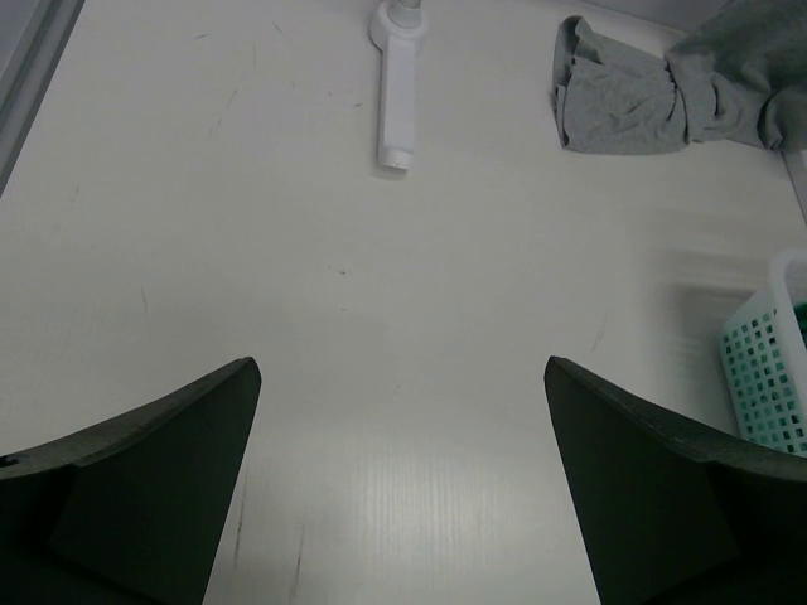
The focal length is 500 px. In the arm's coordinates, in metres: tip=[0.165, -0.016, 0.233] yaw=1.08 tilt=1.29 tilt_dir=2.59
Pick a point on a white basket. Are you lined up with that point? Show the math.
White basket: pixel (763, 353)
Going straight down, the gripper lands at: (336, 454)
Error right in the image ≈ 0.349 m
Error up in the image ≈ 0.085 m
Image right, in the arm's axes = (cos(yaw), sin(yaw)) = (cos(1.08), sin(1.08)) = (0.471, 0.882)
Image up, in the arm's axes = (-sin(yaw), cos(yaw)) = (-0.882, 0.471)
Move = error right · image right + error up · image up = 0.349 · (0.471, 0.882) + 0.085 · (-0.882, 0.471) = (0.089, 0.348) m
New position = tip + move = (0.165, -0.016) + (0.089, 0.348) = (0.254, 0.332) m
Length of the move = √(0.089² + 0.348²) = 0.359 m
Lined up (within 0.02 m)? 0.359 ≥ 0.02, so no
